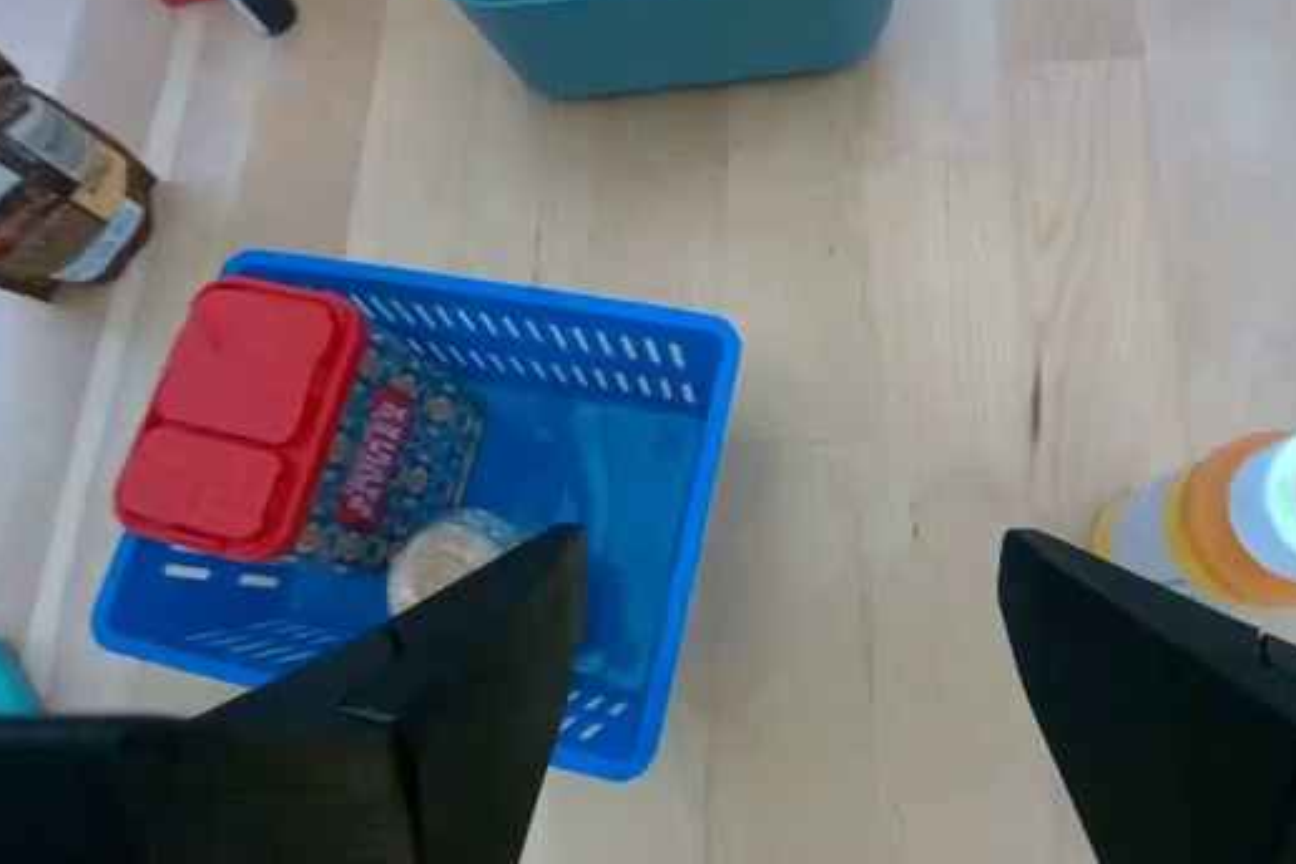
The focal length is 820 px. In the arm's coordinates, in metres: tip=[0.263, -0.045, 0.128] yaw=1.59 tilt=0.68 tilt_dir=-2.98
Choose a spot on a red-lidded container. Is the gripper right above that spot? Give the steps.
Red-lidded container: pixel (247, 403)
Going straight down, the gripper lands at: (806, 630)
Gap right in the image: about -0.127 m
Gap up in the image: about 0.047 m
Image right, in the arm's axes = (cos(yaw), sin(yaw)) = (cos(1.59), sin(1.59)) = (-0.019, 1.000)
Image up, in the arm's axes = (-sin(yaw), cos(yaw)) = (-1.000, -0.019)
Move = gap right * image right + gap up * image up = -0.127 * (-0.019, 1.000) + 0.047 * (-1.000, -0.019) = (-0.045, -0.128) m
Goal = tip + move = (0.263, -0.045) + (-0.045, -0.128) = (0.218, -0.173) m
Length of the move = sqrt((-0.045)^2 + (-0.128)^2) = 0.136 m
Lined up (within 0.02 m)? 0.136 >= 0.02, so no
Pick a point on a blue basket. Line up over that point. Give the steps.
Blue basket: pixel (599, 372)
Going straight down, the gripper lands at: (806, 630)
Gap right in the image: about -0.059 m
Gap up in the image: about 0.074 m
Image right, in the arm's axes = (cos(yaw), sin(yaw)) = (cos(1.59), sin(1.59)) = (-0.019, 1.000)
Image up, in the arm's axes = (-sin(yaw), cos(yaw)) = (-1.000, -0.019)
Move = gap right * image right + gap up * image up = -0.059 * (-0.019, 1.000) + 0.074 * (-1.000, -0.019) = (-0.073, -0.060) m
Goal = tip + move = (0.263, -0.045) + (-0.073, -0.060) = (0.190, -0.105) m
Length of the move = sqrt((-0.073)^2 + (-0.060)^2) = 0.094 m
Already lined up (within 0.02 m)? 0.094 >= 0.02, so no
